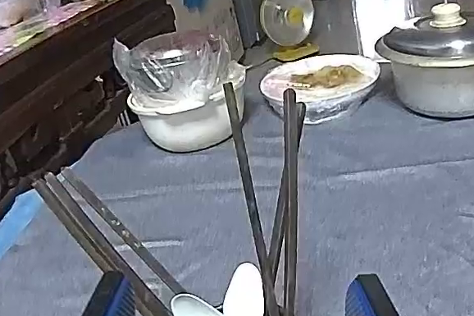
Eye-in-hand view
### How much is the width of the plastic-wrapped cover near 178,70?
Approximately 16.0 cm

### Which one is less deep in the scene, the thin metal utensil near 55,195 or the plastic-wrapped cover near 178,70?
The thin metal utensil

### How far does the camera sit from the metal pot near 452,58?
Approximately 61.2 cm

